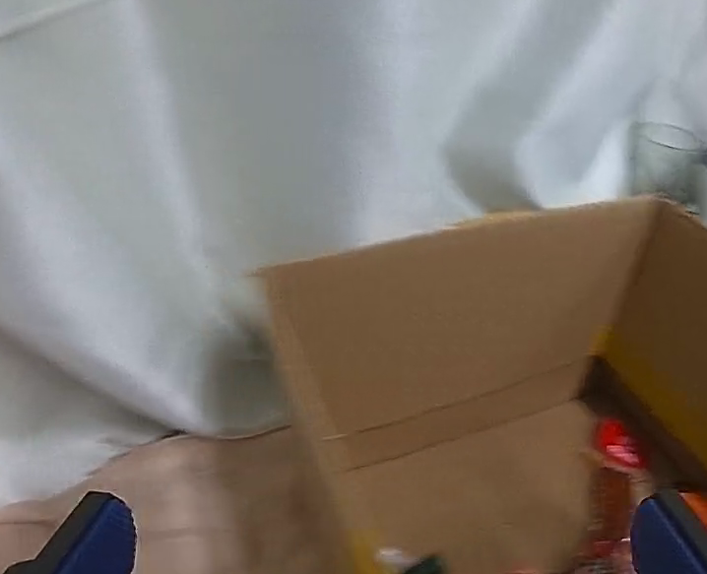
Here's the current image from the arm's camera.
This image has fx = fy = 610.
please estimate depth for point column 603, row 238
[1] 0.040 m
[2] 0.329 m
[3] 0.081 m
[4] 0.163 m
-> [2] 0.329 m
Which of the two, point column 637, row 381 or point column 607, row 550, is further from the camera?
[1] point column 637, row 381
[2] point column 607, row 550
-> [1] point column 637, row 381
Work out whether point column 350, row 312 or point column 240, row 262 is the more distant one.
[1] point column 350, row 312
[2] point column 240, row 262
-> [2] point column 240, row 262
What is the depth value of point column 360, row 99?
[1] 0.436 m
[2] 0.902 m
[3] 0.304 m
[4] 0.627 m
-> [3] 0.304 m
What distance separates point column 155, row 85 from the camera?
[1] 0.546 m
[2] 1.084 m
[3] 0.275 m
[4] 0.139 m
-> [3] 0.275 m
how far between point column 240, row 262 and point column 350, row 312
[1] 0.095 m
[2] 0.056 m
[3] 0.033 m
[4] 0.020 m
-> [1] 0.095 m
